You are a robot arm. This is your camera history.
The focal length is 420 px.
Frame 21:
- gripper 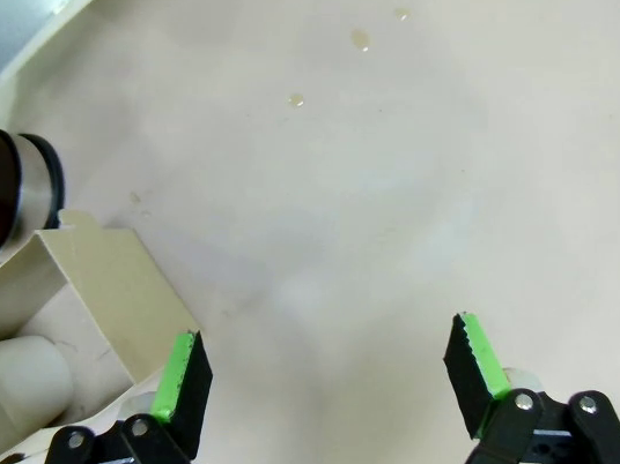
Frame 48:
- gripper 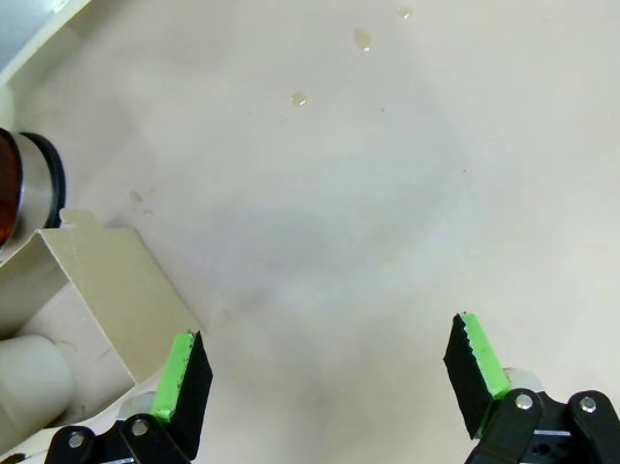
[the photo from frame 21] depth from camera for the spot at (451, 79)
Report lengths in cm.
26.8
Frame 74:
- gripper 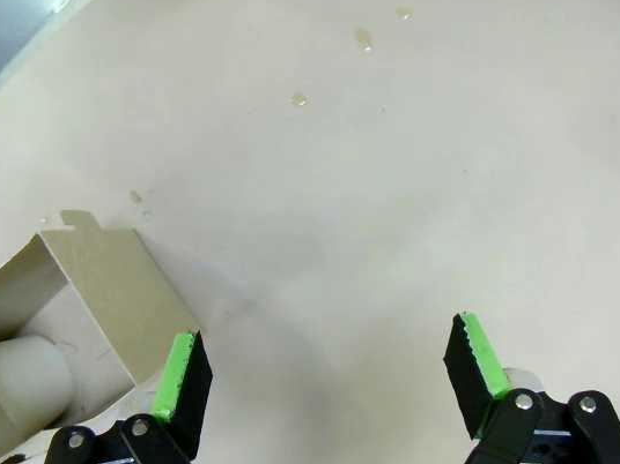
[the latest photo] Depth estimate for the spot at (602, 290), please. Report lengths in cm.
24.6
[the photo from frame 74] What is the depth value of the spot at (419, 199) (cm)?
25.5
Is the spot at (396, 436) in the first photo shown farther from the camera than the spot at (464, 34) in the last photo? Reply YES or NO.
NO
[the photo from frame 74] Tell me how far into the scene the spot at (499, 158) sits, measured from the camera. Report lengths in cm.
25.9
